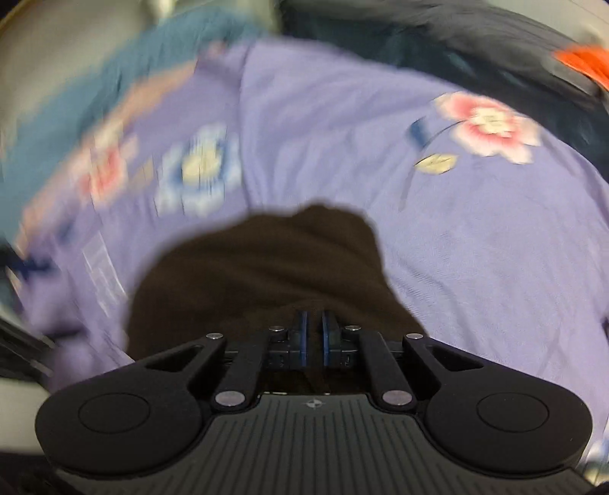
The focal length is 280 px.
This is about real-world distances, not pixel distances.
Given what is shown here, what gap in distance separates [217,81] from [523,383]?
50.9 cm

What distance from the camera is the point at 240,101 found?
1.160 feet

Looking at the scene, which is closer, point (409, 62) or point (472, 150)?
point (472, 150)

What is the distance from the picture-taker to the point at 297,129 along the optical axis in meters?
0.31

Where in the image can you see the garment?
(266,274)

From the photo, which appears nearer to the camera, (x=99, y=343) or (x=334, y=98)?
(x=99, y=343)

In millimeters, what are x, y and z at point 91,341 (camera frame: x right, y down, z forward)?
(-215, 88, 201)

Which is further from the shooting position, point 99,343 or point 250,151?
point 250,151

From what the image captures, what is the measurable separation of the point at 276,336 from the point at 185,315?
0.345 feet

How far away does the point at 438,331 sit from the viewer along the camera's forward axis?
0.18 m

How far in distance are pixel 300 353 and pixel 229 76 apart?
448 millimetres

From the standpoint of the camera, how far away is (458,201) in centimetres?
23.6

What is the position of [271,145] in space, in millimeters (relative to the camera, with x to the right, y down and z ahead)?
(-48, -117, 303)

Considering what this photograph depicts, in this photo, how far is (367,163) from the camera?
272 mm

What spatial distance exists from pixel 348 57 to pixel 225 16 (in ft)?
1.15

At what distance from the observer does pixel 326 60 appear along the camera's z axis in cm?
39.9

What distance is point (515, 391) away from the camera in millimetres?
50

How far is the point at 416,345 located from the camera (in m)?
0.08
